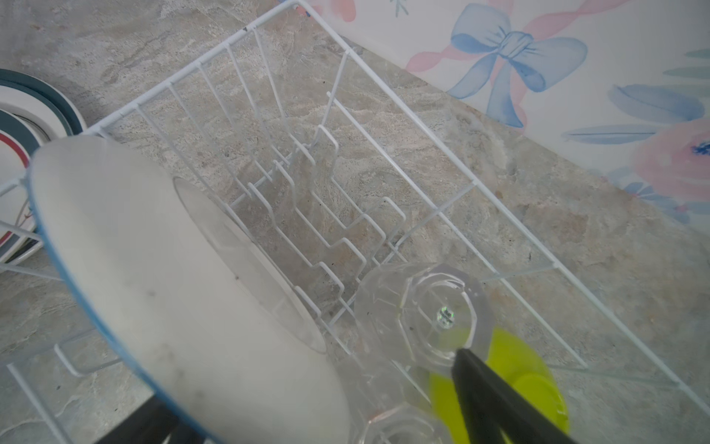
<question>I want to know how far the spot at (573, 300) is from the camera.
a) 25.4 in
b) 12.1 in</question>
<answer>b</answer>
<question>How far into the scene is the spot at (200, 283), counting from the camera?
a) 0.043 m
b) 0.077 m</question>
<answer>b</answer>
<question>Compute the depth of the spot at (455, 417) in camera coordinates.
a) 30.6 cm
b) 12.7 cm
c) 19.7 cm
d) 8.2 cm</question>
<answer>c</answer>
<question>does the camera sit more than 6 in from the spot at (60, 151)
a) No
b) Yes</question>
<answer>a</answer>
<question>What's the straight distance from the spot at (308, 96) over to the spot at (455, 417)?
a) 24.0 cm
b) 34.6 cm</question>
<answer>b</answer>
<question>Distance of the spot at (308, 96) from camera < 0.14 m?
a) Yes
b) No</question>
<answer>b</answer>
